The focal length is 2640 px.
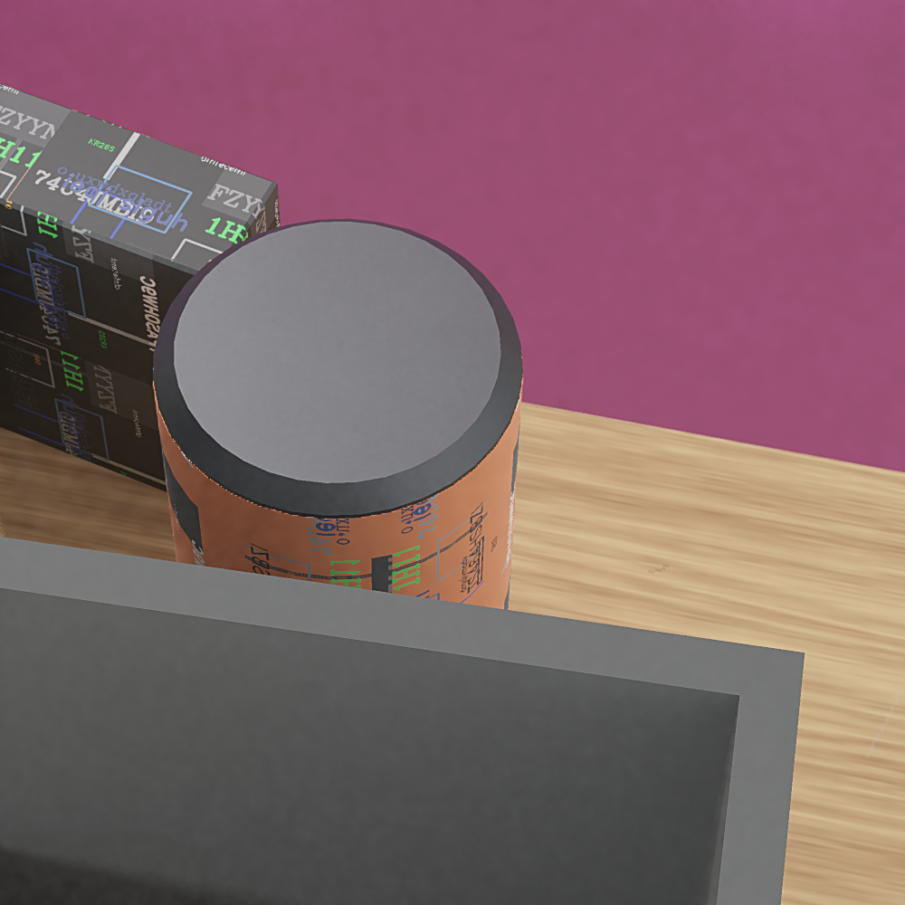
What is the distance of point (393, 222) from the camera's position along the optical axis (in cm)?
93.6

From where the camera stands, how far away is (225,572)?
38.4 cm

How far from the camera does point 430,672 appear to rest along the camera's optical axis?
0.382 meters

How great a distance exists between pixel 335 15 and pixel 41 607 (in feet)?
1.641

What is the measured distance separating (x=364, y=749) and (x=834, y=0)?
1.502 ft

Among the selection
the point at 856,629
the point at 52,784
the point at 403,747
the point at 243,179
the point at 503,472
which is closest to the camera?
the point at 403,747

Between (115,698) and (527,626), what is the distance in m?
0.068

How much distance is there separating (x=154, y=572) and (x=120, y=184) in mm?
168

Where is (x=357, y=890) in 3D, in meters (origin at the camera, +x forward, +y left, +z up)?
(0.446, 0.016, -0.074)

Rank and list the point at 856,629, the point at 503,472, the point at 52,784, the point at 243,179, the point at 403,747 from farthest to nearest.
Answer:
the point at 856,629 > the point at 243,179 > the point at 503,472 > the point at 52,784 > the point at 403,747

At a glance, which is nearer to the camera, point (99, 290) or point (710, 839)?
point (710, 839)

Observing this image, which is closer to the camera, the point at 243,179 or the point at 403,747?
the point at 403,747

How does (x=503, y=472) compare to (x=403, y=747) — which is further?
(x=503, y=472)

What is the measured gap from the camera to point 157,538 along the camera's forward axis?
1.932 ft

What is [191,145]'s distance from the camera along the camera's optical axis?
92.5 cm

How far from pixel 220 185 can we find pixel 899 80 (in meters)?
0.351

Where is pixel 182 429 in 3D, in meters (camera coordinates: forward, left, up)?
(0.460, 0.047, 0.004)

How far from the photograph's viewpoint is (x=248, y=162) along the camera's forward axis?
3.039 ft

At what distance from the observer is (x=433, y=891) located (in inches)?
17.40

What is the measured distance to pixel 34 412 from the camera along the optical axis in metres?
0.592

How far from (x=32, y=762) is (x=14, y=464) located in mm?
183

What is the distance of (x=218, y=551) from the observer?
1.561 ft

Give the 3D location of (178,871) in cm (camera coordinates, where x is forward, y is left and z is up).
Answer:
(45.1, 4.7, -7.2)
